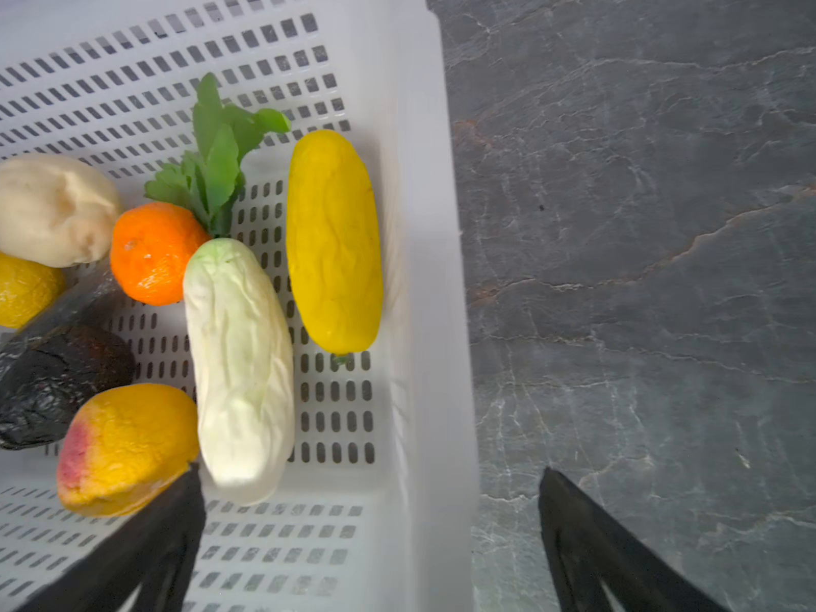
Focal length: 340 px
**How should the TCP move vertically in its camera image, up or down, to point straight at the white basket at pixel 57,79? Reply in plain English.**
I'd say up.

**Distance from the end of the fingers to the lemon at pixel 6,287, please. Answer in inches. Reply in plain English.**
That's about 10.0 in.

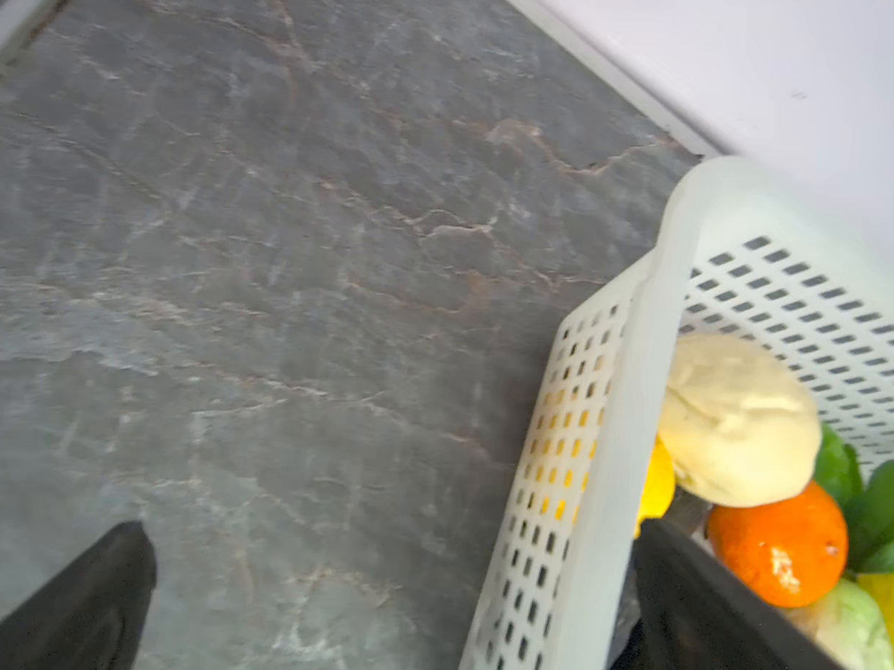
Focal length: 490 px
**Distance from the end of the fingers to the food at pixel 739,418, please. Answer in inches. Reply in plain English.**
That's about 7.1 in.

